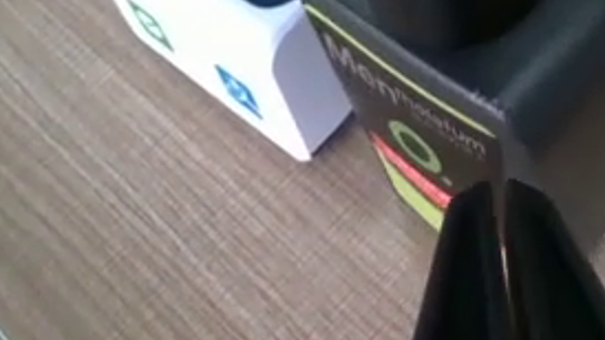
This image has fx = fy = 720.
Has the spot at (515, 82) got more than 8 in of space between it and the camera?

No

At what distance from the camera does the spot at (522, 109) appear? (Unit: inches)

Approximately 4.4 in

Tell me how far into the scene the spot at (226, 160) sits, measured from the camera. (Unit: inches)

Approximately 9.7 in

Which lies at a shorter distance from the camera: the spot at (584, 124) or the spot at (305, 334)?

The spot at (584, 124)

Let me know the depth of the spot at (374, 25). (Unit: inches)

Approximately 4.9 in

